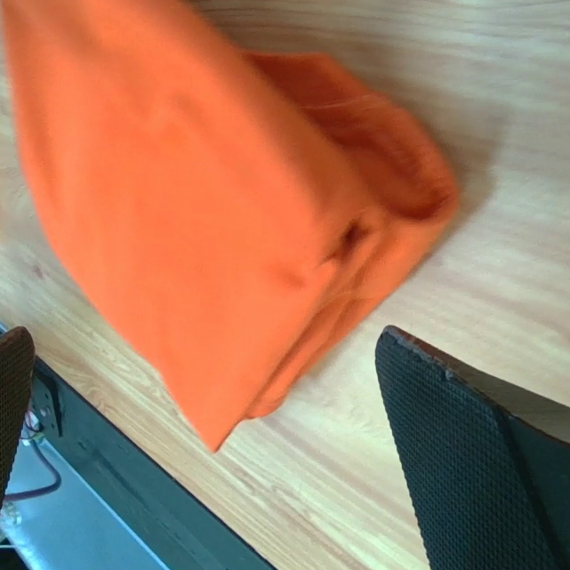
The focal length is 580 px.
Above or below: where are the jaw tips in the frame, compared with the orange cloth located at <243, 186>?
below
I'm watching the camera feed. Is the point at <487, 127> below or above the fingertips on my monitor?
above
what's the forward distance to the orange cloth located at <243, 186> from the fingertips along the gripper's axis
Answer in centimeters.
7.2
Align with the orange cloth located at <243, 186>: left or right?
right
